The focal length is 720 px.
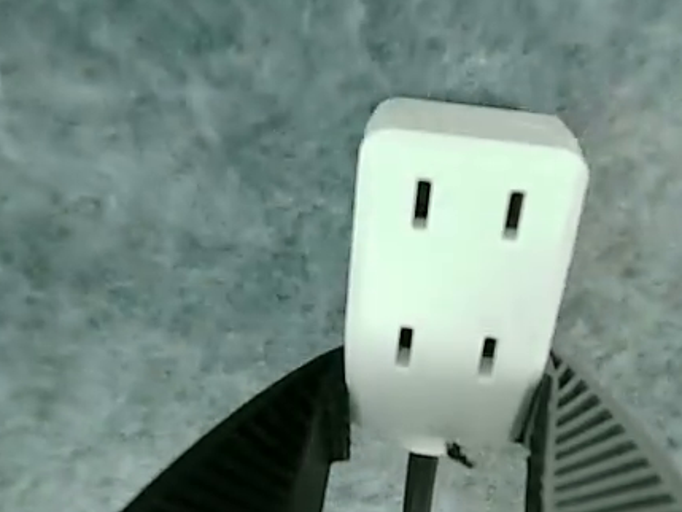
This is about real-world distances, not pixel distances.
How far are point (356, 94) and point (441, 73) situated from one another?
0.038 ft

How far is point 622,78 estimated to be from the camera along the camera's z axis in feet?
0.32

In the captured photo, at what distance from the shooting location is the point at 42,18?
88mm

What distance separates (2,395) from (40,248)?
37 millimetres

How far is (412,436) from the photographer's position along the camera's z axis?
0.12 m

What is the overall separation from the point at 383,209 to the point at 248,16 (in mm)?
30

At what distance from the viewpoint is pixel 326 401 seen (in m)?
0.11

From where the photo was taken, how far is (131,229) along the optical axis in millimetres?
111

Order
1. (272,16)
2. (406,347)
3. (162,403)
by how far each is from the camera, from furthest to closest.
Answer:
(162,403) > (406,347) > (272,16)

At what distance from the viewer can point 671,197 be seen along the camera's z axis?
112mm

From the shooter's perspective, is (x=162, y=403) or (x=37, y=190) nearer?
(x=37, y=190)

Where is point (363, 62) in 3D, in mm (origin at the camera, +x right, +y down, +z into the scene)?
(3, -25, 95)

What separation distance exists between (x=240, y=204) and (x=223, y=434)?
0.110ft

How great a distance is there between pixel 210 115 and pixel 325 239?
0.03 meters

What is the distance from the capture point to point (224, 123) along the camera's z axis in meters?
0.10

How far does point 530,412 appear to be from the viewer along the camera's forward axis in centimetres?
11.4

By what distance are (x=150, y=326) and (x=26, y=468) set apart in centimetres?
5.1

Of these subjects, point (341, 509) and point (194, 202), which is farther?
point (341, 509)

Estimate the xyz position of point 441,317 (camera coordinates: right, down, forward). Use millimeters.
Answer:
(15, 9, 107)

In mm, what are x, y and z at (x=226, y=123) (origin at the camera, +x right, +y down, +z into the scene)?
(-15, -18, 100)

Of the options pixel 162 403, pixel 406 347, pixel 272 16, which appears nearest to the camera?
pixel 272 16

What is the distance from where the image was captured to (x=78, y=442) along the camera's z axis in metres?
0.15
